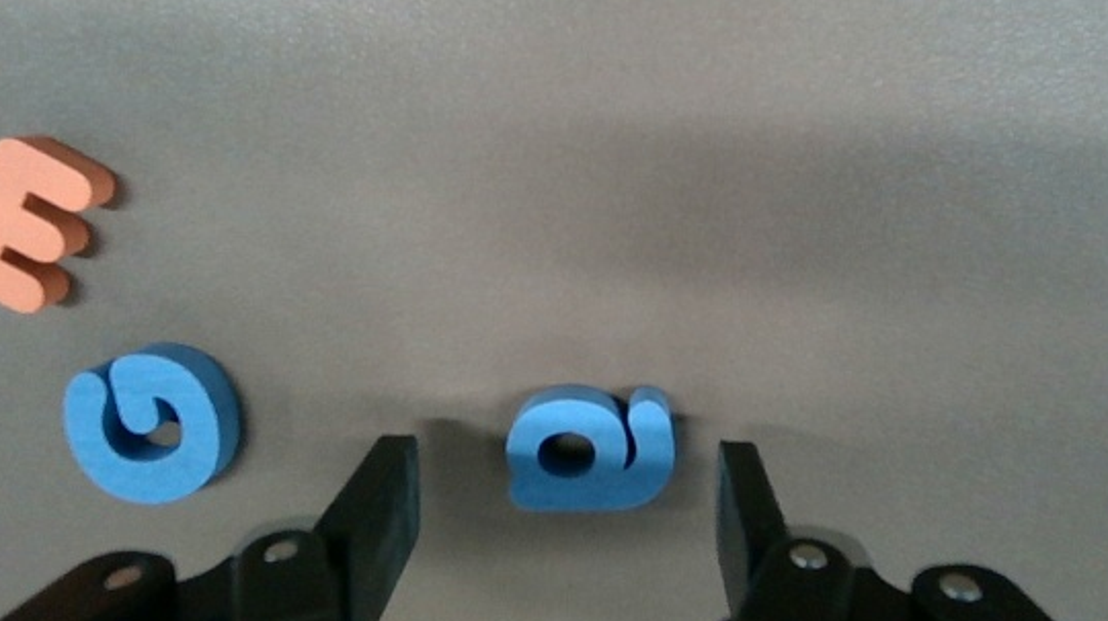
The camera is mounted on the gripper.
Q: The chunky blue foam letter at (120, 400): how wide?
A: about 3.3 cm
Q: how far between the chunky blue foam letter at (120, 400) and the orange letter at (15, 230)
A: about 3.8 cm
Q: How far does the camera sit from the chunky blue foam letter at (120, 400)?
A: about 15.6 cm
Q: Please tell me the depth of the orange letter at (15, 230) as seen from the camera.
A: about 15.1 cm
